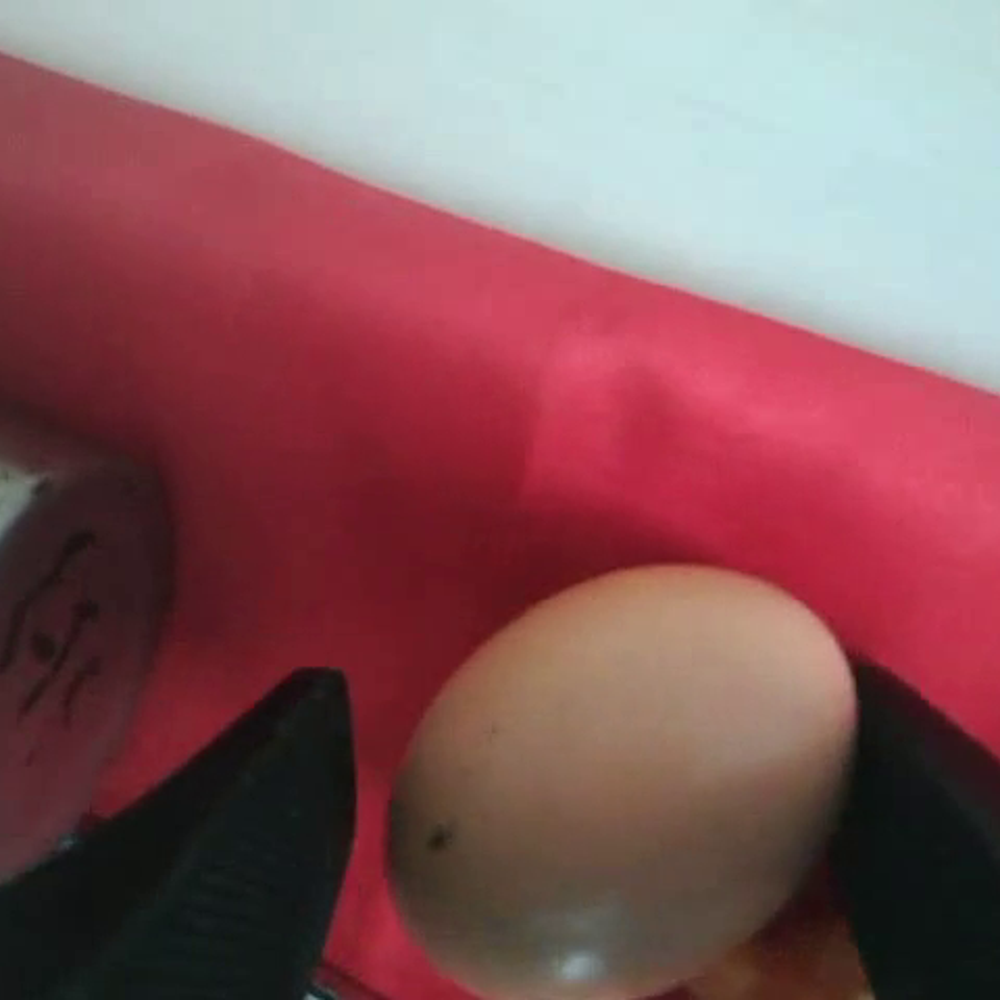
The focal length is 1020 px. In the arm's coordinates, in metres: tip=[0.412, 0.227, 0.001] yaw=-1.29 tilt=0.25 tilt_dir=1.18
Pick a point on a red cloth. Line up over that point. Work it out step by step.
Red cloth: at (413, 417)
Going straight down, the gripper lands at: (583, 732)
Gap right in the picture ≈ -0.024 m
Gap up in the picture ≈ 0.034 m
Picture right, in the arm's axes = (cos(yaw), sin(yaw)) = (cos(-1.29), sin(-1.29)) = (0.277, -0.961)
Picture up, in the arm's axes = (-sin(yaw), cos(yaw)) = (0.961, 0.277)
Move = gap right · picture right + gap up · picture up = -0.024 · (0.277, -0.961) + 0.034 · (0.961, 0.277) = (0.026, 0.032) m
Target = tip + move = (0.412, 0.227) + (0.026, 0.032) = (0.438, 0.259) m
Distance to move = √(0.026² + 0.032²) = 0.041 m
Lined up before the move (within 0.02 m)? 0.041 ≥ 0.02, so no
